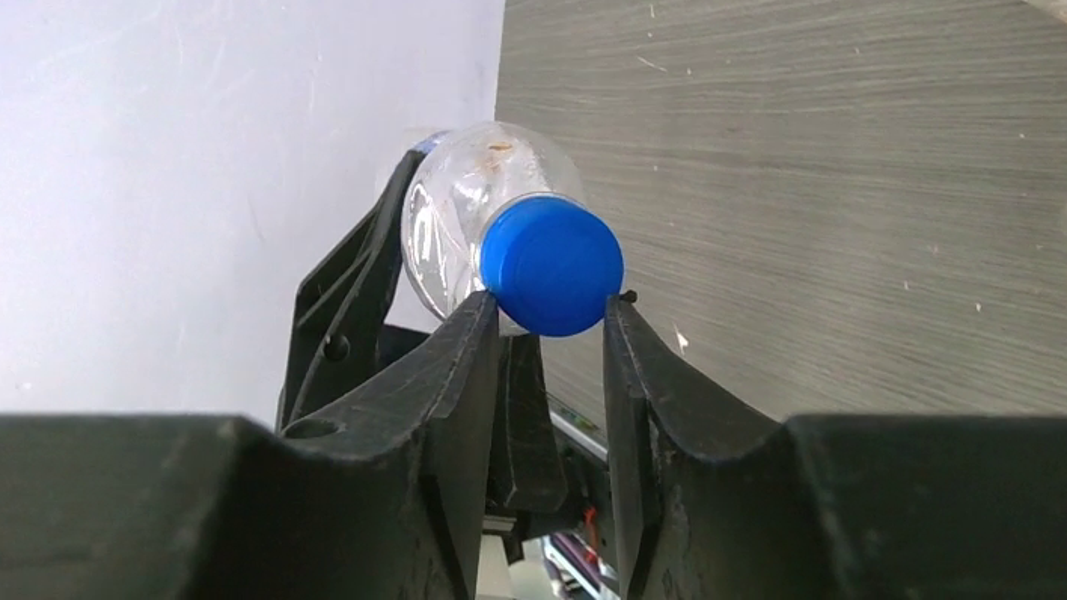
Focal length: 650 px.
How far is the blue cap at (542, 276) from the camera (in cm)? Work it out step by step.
Real span: about 2.9 cm
Edges: (514, 320), (585, 210)
Span in pixels = sqrt((585 - 514)^2 + (320 - 210)^2) = 131 px
Distance = focal length * real span / span in pixels = 650 * 2.9 / 131 = 14.4 cm
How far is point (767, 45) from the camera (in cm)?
40.0
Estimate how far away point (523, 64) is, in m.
0.65
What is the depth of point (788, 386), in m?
0.38
